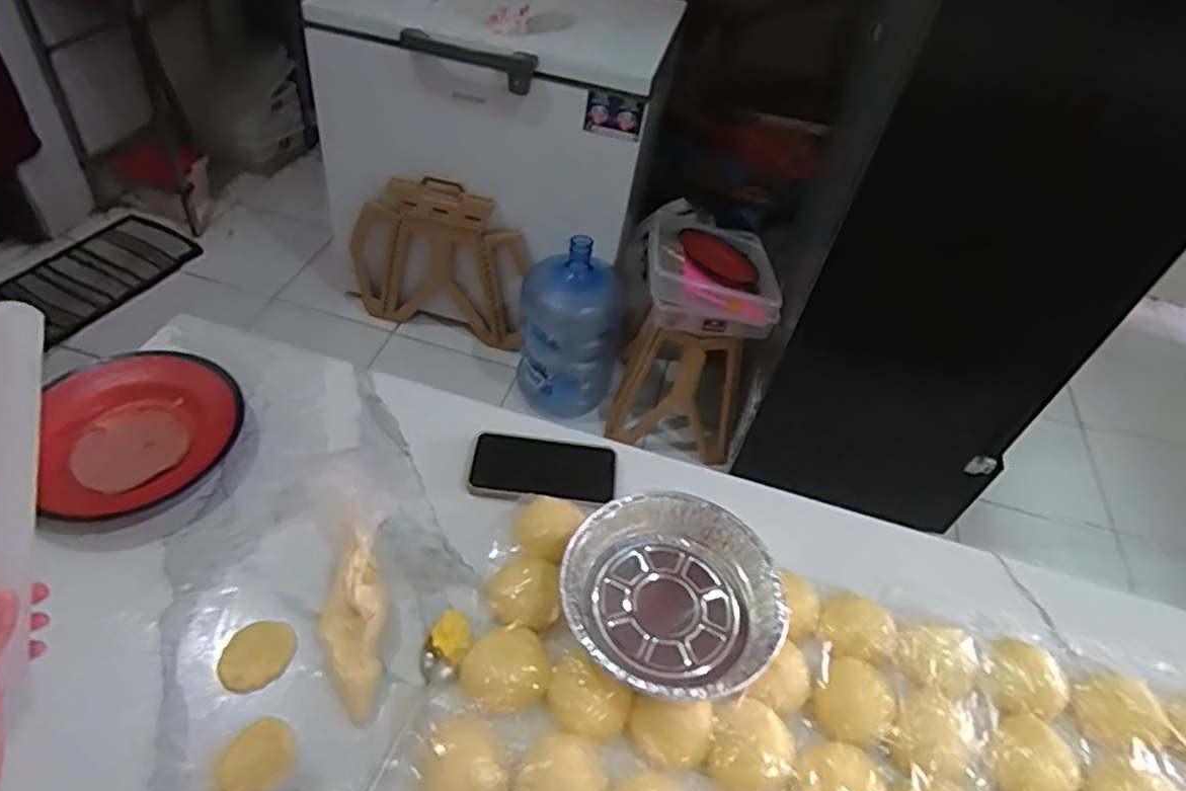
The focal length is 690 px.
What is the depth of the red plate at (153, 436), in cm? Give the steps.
Opposite edges: (39, 425), (242, 425)
Physical size: about 20.3 cm
Size in pixels = 242 - 39 = 203 px
Distance = focal length * physical size / size in pixels = 690 * 20.3 / 203 = 69.0 cm
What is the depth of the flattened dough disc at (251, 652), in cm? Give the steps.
Opposite edges: (219, 657), (292, 657)
Physical size: about 5.9 cm
Size in pixels = 292 - 219 = 73 px
Distance = focal length * physical size / size in pixels = 690 * 5.9 / 73 = 55.8 cm
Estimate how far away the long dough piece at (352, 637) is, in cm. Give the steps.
Opposite edges: (360, 527), (344, 709)
Physical size: about 14.9 cm
Size in pixels = sqrt((360 - 344)^2 + (709 - 527)^2) = 183 px
Distance = focal length * physical size / size in pixels = 690 * 14.9 / 183 = 56.2 cm
